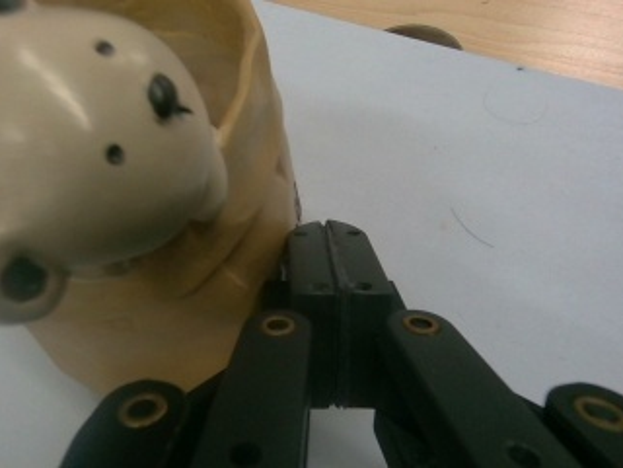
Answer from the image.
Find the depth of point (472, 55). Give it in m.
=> 0.181
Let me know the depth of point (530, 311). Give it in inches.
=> 4.9
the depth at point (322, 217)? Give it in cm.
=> 14.5
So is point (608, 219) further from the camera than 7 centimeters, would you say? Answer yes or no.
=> yes
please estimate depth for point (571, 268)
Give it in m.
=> 0.130
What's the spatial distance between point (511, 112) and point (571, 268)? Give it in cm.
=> 6.5
